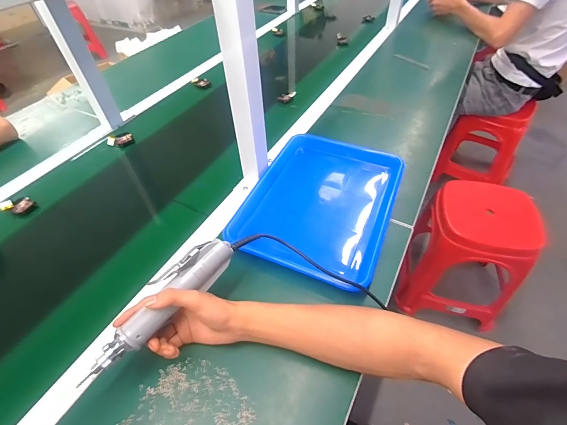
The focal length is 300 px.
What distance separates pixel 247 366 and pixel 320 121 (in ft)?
1.909

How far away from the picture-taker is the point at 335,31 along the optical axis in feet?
8.077

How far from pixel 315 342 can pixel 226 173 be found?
42.1cm

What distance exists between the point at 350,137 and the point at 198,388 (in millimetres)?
590

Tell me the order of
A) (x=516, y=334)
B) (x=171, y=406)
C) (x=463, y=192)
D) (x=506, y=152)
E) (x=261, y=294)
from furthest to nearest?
(x=516, y=334) > (x=506, y=152) > (x=463, y=192) > (x=261, y=294) > (x=171, y=406)

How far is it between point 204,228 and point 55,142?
568mm

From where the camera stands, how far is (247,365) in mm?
387

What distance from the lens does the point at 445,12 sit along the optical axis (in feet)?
4.148

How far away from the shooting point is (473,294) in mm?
1433

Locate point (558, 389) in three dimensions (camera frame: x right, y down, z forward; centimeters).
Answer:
(21.1, 13.6, 23.2)

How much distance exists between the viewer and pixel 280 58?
79.22 inches

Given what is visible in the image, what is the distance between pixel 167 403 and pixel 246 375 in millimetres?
98

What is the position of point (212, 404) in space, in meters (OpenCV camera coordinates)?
(-0.085, 0.230, 0.362)

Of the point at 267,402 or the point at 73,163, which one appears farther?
the point at 73,163

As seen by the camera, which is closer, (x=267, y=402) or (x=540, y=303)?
(x=267, y=402)

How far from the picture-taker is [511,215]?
95.0 cm

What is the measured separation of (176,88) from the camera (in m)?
0.880

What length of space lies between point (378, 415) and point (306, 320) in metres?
0.859

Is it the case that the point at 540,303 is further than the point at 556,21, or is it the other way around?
the point at 540,303

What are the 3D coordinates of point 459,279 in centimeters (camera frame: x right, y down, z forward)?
(84.3, 32.1, 144.2)

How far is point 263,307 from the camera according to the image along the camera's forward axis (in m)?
0.390

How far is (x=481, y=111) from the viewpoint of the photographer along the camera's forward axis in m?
1.381

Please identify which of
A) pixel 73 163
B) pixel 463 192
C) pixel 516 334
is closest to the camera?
pixel 73 163
